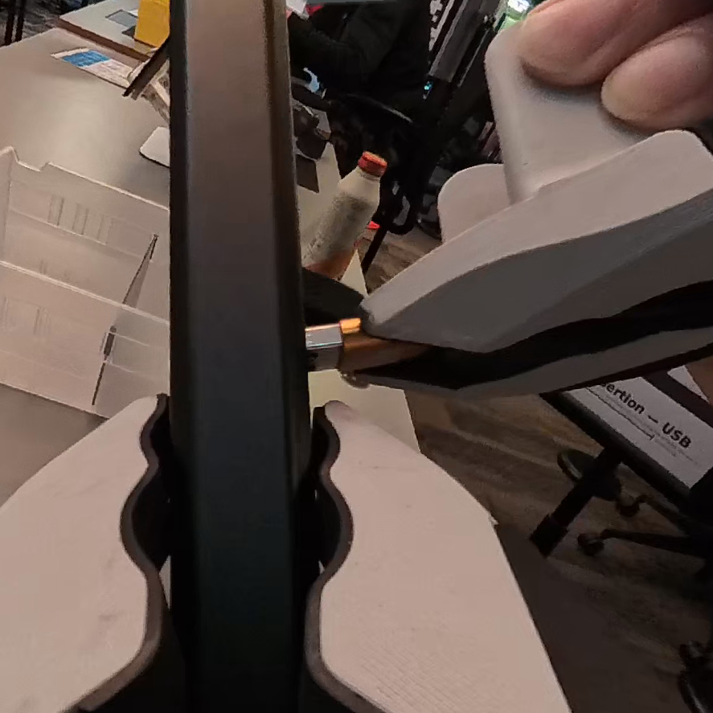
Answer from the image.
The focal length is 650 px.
Give me the range from the camera to the hub seen at column 233, row 264.
[A] 11.4 centimetres [B] 8.1 centimetres [C] 16.0 centimetres [D] 22.4 centimetres
[A] 11.4 centimetres
Give me the range from the camera to point column 65, row 46.
[A] 296.2 centimetres [B] 152.8 centimetres
[B] 152.8 centimetres
Give me the range from the camera to point column 252, row 535.
[A] 4.6 centimetres [B] 6.8 centimetres [C] 9.9 centimetres
[C] 9.9 centimetres
Give me the range from the camera to point column 366, row 645.
[A] 10.7 centimetres [B] 7.2 centimetres
[B] 7.2 centimetres
Give me the range from the camera to point column 129, row 275.
[A] 43.3 centimetres [B] 21.8 centimetres [C] 30.7 centimetres [D] 60.9 centimetres
[D] 60.9 centimetres
Give me the range from the camera to point column 445, row 213.
[A] 10.7 centimetres [B] 17.3 centimetres
[B] 17.3 centimetres
For this image, is point column 420, row 104 less than 100 centimetres away from the camera?
[A] Yes [B] No
[B] No
Roughly how far is point column 420, row 104 from the hub seen at column 233, row 264 in the actual scene?
[A] 226.3 centimetres [B] 115.9 centimetres
[A] 226.3 centimetres
